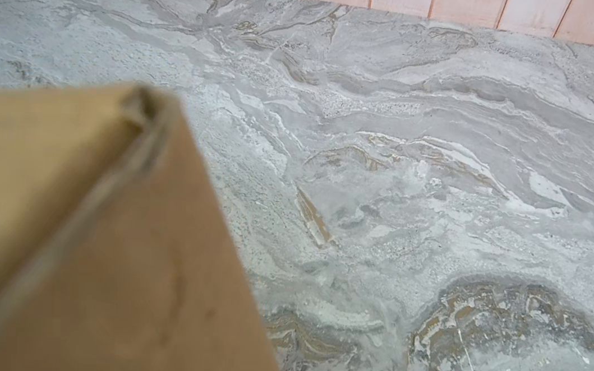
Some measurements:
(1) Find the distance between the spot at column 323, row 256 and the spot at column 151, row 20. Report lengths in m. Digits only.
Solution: 0.313
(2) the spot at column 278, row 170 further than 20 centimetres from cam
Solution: yep
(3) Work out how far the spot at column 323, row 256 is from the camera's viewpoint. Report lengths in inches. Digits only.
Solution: 9.7
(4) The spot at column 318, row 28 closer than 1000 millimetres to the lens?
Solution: yep
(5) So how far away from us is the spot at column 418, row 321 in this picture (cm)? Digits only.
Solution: 21.7
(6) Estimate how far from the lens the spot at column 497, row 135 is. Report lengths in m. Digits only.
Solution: 0.313
